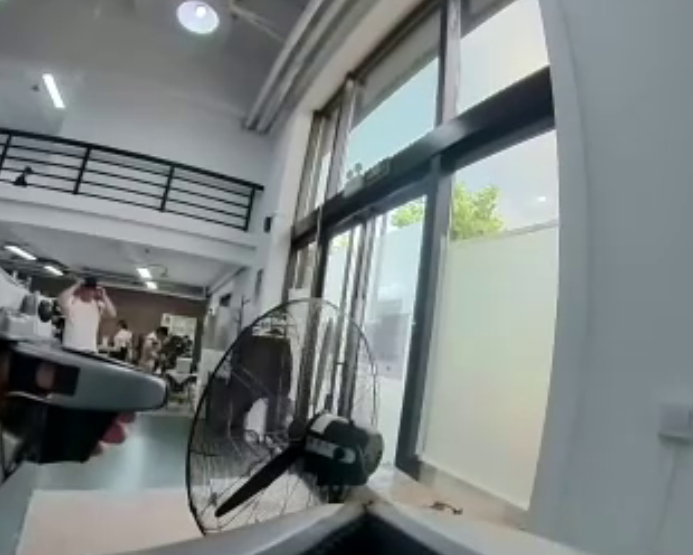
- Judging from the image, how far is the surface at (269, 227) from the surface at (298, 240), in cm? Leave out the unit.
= 45.2
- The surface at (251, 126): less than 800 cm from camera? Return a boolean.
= True
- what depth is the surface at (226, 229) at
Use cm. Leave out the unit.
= 435.2
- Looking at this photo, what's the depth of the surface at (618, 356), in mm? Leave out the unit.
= 714
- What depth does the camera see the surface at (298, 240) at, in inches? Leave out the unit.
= 145.9
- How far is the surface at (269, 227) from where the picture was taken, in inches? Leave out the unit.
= 153.7
